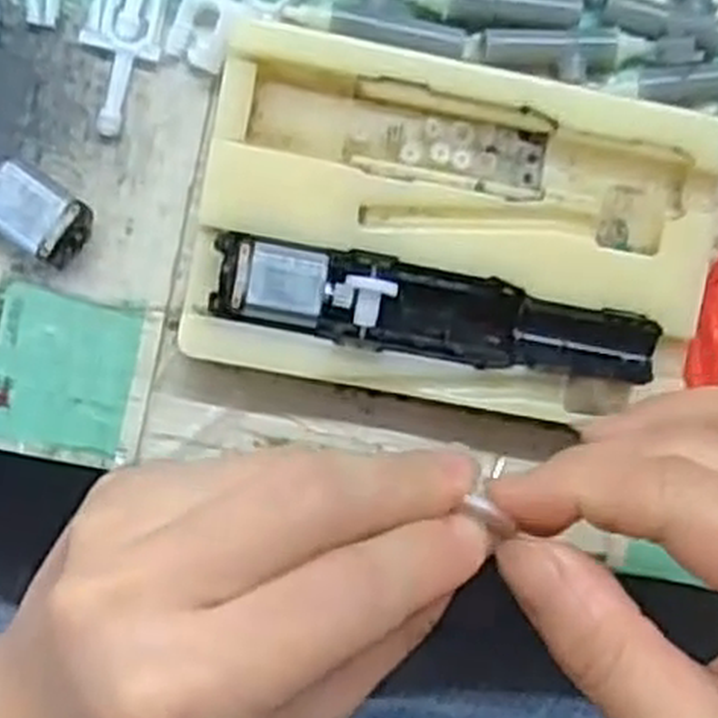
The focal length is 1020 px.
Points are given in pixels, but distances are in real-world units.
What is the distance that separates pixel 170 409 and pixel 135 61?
9.5 centimetres

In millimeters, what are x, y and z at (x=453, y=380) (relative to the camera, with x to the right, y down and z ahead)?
(25, 6, 274)

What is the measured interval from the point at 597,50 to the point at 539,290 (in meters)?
0.070

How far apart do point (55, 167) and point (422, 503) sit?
150mm

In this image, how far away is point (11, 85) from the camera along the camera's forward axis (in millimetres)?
280

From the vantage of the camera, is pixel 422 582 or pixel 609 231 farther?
pixel 609 231

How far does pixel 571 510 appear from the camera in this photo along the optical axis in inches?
7.67

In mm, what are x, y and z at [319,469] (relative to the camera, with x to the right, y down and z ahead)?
(-7, 20, 185)

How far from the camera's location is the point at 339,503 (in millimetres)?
183

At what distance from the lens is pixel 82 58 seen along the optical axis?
28.3 centimetres

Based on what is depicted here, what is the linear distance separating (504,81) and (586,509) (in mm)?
130

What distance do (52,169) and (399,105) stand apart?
96mm

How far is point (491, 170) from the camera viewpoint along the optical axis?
0.914 feet

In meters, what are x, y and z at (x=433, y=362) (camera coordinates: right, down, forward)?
(0.020, 0.001, 0.273)

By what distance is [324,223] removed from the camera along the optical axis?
27.0cm

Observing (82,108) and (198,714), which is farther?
(82,108)

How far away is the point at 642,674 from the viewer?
187mm

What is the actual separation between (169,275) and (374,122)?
0.071m

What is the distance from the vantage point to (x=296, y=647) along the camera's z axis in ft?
0.566

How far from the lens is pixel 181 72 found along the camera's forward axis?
0.936 ft

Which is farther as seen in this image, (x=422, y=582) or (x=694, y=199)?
(x=694, y=199)
